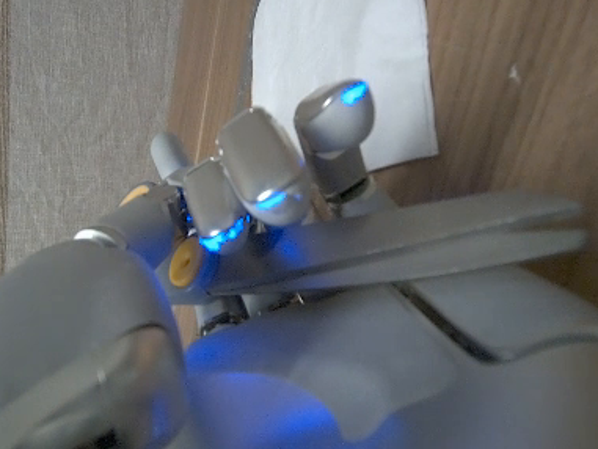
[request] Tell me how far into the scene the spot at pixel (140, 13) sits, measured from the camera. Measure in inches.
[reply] 18.0in.
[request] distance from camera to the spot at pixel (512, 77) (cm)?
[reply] 13.7cm.
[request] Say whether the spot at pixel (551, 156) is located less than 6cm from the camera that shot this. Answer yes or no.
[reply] No.
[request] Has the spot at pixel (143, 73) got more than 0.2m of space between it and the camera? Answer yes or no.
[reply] Yes.
